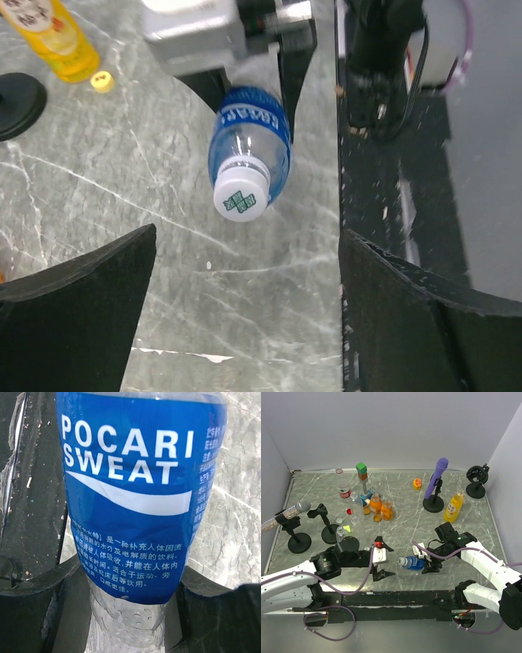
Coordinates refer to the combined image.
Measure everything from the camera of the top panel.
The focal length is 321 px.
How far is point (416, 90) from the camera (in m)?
0.324
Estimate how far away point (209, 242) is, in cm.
34.2
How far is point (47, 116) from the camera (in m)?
0.444
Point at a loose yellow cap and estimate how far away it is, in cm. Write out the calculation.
Location: (101, 79)
Opposite edges: (95, 89), (110, 73)
Apparent size = sqrt((110 - 95)^2 + (89 - 73)^2) = 22 px
True size ≈ 3.1 cm
Depth = focal length * true size / apparent size = 321 * 3.1 / 22 = 45.2 cm
